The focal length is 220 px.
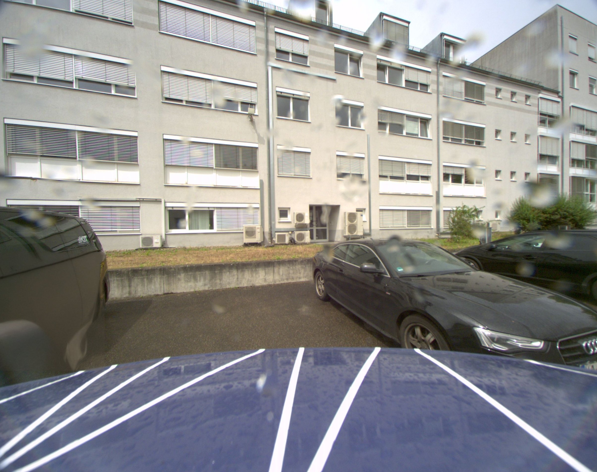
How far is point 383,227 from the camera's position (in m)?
13.9

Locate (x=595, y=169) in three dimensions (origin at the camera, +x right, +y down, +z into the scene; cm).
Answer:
(2795, -622, 2068)

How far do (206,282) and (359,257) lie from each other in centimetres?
398

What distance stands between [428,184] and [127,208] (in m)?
17.1

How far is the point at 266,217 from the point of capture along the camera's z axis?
1160 cm

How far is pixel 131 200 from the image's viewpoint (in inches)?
389

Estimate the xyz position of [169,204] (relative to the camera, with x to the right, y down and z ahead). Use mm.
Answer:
(-5887, -1435, 10339)

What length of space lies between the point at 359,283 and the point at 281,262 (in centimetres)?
403

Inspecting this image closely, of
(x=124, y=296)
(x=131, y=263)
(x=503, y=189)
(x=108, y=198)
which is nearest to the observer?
(x=124, y=296)

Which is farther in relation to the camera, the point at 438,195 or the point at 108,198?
the point at 438,195

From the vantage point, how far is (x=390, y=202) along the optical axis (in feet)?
45.4

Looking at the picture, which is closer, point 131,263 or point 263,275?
point 263,275

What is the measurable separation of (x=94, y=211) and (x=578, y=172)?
3584cm

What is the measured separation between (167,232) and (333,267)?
8.93m

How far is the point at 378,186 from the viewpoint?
44.5ft

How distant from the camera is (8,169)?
8.81 m

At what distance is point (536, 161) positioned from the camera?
18.0 metres

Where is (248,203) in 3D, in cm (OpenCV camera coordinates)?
(-250, -164, 1129)

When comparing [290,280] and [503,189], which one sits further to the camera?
[503,189]

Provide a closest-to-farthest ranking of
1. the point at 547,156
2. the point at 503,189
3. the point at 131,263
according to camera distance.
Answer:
the point at 131,263, the point at 503,189, the point at 547,156

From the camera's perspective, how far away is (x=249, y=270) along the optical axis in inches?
238

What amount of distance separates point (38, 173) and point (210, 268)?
904 cm

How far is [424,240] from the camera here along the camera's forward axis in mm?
14677
